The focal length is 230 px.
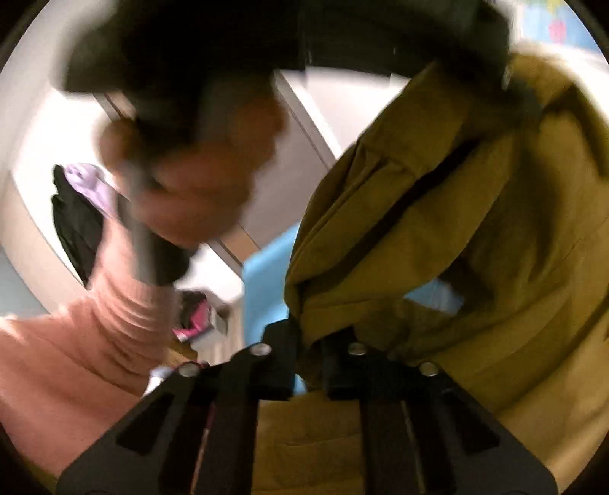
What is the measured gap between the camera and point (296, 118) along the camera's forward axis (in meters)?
1.253

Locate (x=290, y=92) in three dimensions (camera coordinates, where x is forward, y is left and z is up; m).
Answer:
(1.123, 0.090, 0.898)

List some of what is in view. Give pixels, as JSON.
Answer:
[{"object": "pink sleeve", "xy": [76, 361]}]

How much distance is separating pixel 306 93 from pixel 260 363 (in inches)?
53.17

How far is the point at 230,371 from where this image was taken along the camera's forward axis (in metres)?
0.070

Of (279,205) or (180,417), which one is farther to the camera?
(279,205)

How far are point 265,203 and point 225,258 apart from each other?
1.837 ft

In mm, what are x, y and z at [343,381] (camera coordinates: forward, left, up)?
(71, -13, -47)

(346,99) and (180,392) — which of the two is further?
(346,99)

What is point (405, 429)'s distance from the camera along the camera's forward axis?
0.140 ft

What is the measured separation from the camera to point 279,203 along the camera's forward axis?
166.0cm

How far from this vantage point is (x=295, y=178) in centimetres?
156.4

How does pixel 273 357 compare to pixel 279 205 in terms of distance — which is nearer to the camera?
pixel 273 357

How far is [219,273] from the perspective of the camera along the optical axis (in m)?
1.856

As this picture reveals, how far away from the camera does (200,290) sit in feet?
6.317

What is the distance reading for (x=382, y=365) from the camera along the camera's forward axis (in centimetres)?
7.5

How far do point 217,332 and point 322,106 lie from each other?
1.898 metres
